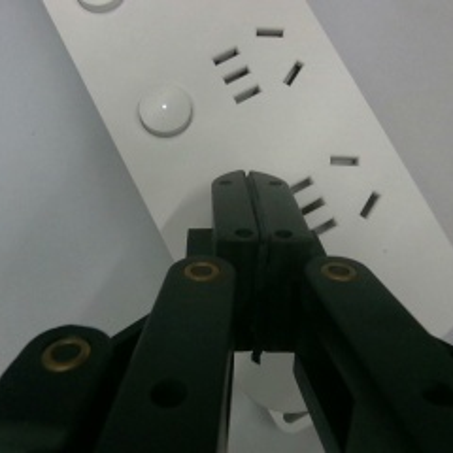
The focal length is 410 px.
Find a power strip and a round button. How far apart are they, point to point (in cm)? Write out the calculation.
Power strip: pixel (223, 89), depth: about 11.3 cm
Round button: pixel (165, 106), depth: about 11.1 cm
Difference in the image plane: about 1.7 cm
Depth difference = 11.3 - 11.1 = 0.2 cm
Distance = sqrt(difference in the image plane^2 + depth difference^2) = sqrt(1.7^2 + 0.2^2) = 1.7 cm
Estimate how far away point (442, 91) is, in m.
0.146
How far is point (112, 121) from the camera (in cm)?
11.2
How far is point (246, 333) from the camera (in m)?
0.084
